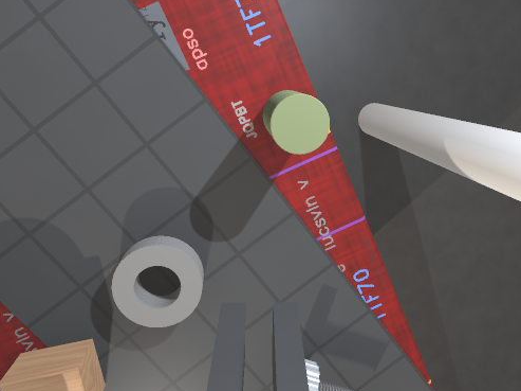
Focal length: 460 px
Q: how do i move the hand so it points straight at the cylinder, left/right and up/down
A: Roughly 2.1 centimeters to the right and 4.8 centimeters up.
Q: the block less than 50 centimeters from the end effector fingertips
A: Yes.
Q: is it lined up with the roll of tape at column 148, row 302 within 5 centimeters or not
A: No.
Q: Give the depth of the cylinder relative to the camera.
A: 26.7 centimeters from the camera.
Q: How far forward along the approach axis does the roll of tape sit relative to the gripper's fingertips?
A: Approximately 16.6 centimeters.
